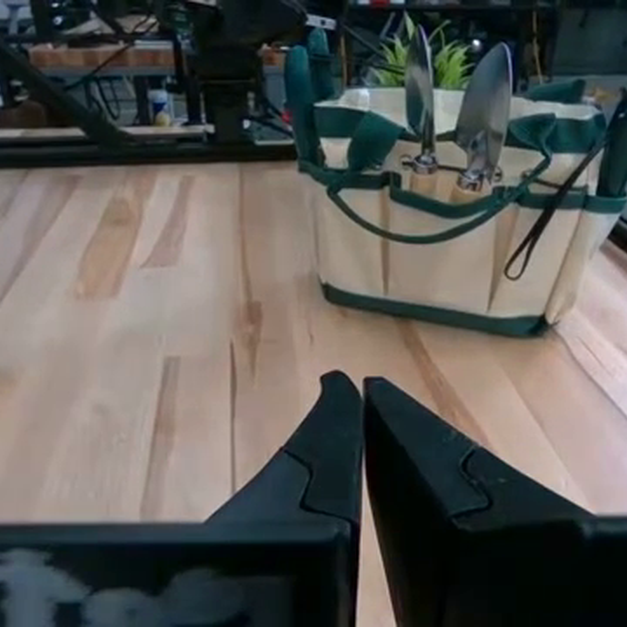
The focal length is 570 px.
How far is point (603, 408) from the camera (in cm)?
33.7
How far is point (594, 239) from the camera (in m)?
0.359
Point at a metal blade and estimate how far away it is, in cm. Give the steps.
Pixel: (485, 107)
Edge pixels: (469, 187), (497, 46)
Apparent span = sqrt((497 - 469)^2 + (187 - 46)^2) = 144 px
Physical span ≈ 7.9 cm
Distance from the camera = focal length * physical span / apparent span = 570 * 7.9 / 144 = 31.3 cm
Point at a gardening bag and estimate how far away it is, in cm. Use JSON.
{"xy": [469, 263], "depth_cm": 37.5}
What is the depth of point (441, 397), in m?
0.344
